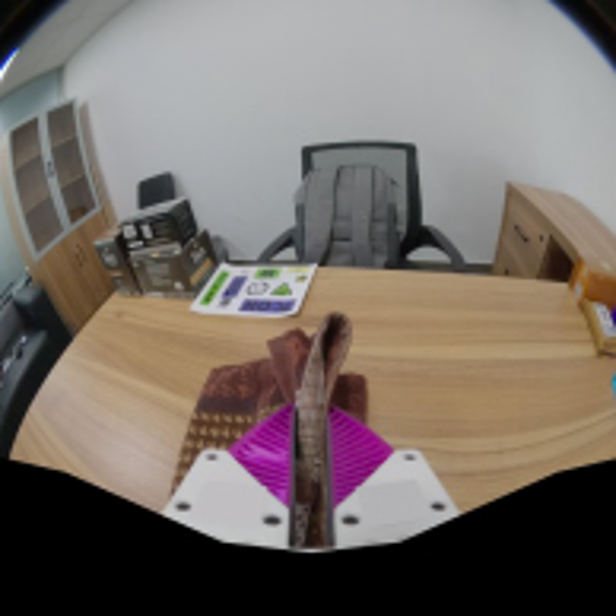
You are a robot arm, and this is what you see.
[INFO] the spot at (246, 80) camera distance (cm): 111.3
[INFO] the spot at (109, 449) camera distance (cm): 25.0
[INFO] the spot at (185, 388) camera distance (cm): 32.3
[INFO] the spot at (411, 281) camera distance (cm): 42.7
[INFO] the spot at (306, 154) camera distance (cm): 89.6
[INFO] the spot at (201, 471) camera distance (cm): 8.3
